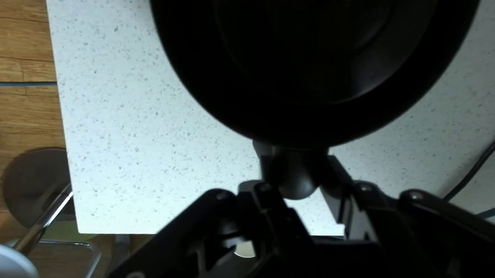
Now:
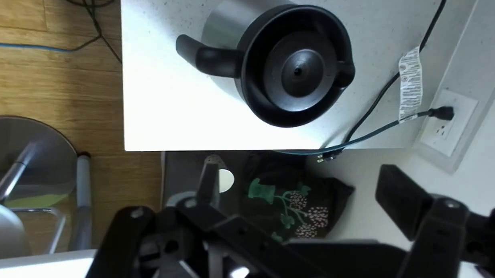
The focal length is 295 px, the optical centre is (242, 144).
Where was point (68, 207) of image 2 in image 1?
[108, 241]
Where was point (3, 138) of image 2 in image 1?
[50, 169]
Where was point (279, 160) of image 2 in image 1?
hidden
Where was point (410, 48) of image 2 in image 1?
out of view
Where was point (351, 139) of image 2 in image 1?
hidden
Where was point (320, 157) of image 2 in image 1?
hidden
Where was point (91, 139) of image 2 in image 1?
hidden
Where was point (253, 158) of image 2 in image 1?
hidden
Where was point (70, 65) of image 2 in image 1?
hidden
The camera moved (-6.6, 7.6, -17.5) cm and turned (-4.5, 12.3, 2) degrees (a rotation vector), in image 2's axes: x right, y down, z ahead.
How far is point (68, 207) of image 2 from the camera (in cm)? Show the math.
Match in image 1: (108, 241)
Lens distortion: small
Without the rotation = (108, 241) rotated by (4.5, -12.3, -2) degrees = (30, 233)
Shift in x = 30 − 68 = -38 px
Pixels from centre = 30 − 242 = -212 px
Depth = (focal length × move right − pixels from centre × move ahead) / shift = (295 × (-6.6) − (-212) × (-17.5)) / (-38) = (-1947 − 3710) / (-38) = -5657 / (-38) = 148.9 cm
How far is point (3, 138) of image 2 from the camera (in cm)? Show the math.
Match in image 1: (50, 169)
Lens distortion: small
Without the rotation = (50, 169) rotated by (4.5, -12.3, -2) degrees = (-54, 157)
Shift in x = -54 − 3 = -57 px
Pixels from centre = -54 − 242 = -296 px
Depth = (focal length × move right − pixels from centre × move ahead) / shift = (295 × (-6.6) − (-296) × (-17.5)) / (-57) = (-1947 − 5180) / (-57) = -7127 / (-57) = 125.0 cm
